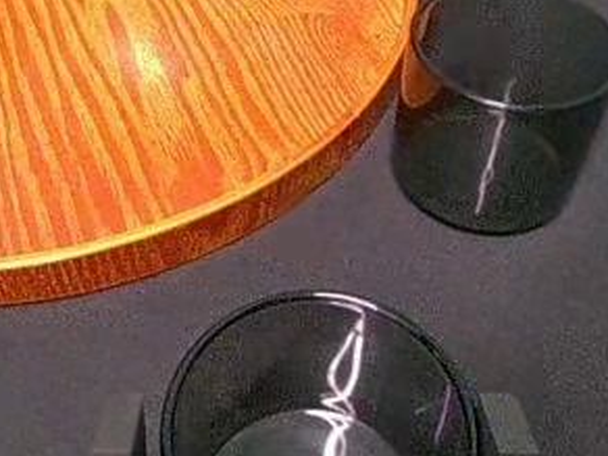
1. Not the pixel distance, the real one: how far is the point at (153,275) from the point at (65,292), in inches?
About 1.1 inches
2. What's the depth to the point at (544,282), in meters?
About 0.264 meters
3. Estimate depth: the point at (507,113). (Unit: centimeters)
About 23.8 centimeters
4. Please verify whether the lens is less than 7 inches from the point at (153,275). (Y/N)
N
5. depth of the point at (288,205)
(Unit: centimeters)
About 27.8 centimeters
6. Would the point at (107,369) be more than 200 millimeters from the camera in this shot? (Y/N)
Y
